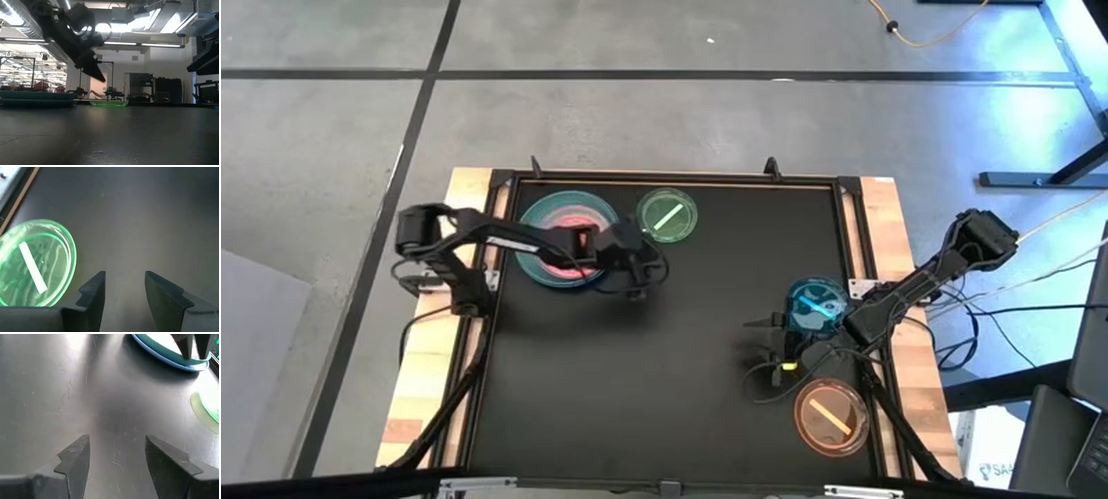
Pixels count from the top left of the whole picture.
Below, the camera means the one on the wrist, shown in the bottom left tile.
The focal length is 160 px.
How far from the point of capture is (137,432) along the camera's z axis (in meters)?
0.242

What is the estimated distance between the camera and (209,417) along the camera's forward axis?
13.31 inches

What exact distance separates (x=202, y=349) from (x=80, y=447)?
0.996 ft

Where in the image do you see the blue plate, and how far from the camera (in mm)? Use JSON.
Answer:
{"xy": [168, 354], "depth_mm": 405}

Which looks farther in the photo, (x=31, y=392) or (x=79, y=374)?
(x=79, y=374)

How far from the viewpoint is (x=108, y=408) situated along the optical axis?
0.822 feet

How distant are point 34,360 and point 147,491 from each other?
25.4 cm

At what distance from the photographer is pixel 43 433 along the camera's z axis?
0.188 m

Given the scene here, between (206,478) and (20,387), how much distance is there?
0.762 feet

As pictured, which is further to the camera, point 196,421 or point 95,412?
point 196,421

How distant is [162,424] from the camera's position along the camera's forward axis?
27.3 cm

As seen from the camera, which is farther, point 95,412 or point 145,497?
point 95,412

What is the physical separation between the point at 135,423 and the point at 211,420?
0.599ft

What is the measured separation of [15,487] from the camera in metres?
0.033

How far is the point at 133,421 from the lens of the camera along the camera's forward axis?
0.254 m

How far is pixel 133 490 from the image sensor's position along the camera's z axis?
0.604ft

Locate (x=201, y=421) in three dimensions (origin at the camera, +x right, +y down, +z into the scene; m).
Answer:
(0.177, 0.009, 0.320)

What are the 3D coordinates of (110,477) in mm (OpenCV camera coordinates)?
(2, 69, 184)
